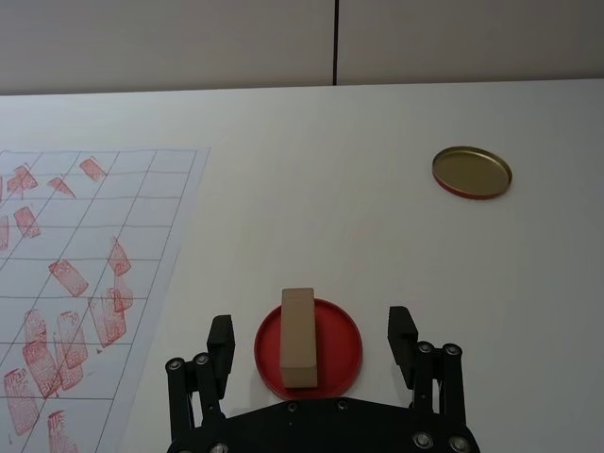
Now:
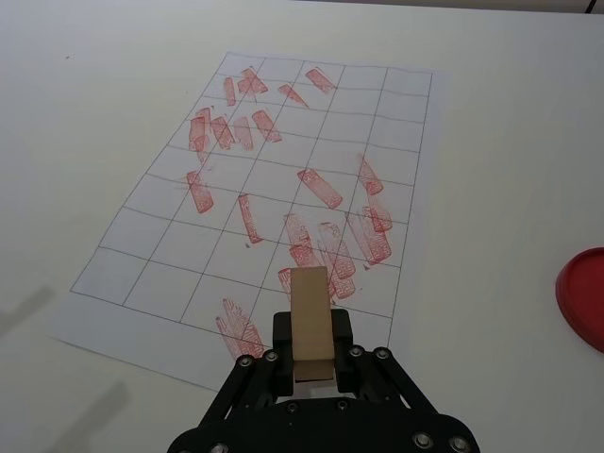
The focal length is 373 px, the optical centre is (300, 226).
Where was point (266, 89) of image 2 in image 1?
[36, 184]
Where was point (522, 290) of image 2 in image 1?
[241, 344]
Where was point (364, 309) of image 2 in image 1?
[88, 395]
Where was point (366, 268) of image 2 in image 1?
[99, 351]
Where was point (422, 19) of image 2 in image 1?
[196, 102]
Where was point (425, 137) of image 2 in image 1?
[179, 211]
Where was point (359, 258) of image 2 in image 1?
[93, 342]
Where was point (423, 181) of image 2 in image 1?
[170, 254]
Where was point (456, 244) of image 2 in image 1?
[189, 311]
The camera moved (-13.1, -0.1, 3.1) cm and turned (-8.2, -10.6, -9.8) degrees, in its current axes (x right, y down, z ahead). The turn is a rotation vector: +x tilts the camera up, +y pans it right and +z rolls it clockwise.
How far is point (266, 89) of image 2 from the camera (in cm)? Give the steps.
In image 1: (36, 184)
Lens distortion: small
Corrected for the turn = (36, 184) rotated by (8.2, 10.6, 9.8) degrees = (136, 100)
Parallax in x = 136 - 266 = -130 px
Pixels from centre = 136 - 300 = -164 px
Depth = (focal length * move right - pixels from centre * move ahead) / parallax = (373 * (-13.1) - (-164) * 3.1) / (-130) = (-4886.3 - (-508.4)) / (-130) = -4377.9 / (-130) = 33.7 cm
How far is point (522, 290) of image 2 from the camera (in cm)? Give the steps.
In image 1: (241, 344)
Lens distortion: small
Corrected for the turn = (241, 344) rotated by (8.2, 10.6, 9.8) degrees = (297, 281)
Parallax in x = 297 - 522 = -225 px
Pixels from centre = 297 - 300 = -3 px
Depth = (focal length * move right - pixels from centre * move ahead) / parallax = (373 * (-13.1) - (-3) * 3.1) / (-225) = (-4886.3 - (-9.3)) / (-225) = -4877 / (-225) = 21.7 cm
